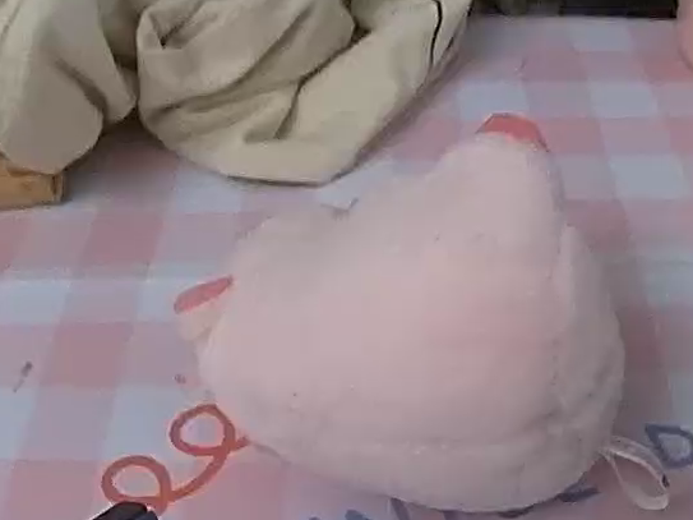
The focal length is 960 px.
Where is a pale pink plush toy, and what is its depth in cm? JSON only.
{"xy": [424, 343], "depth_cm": 19.5}
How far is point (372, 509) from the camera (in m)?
0.238
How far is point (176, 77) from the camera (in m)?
0.320
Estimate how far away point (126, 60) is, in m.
0.318
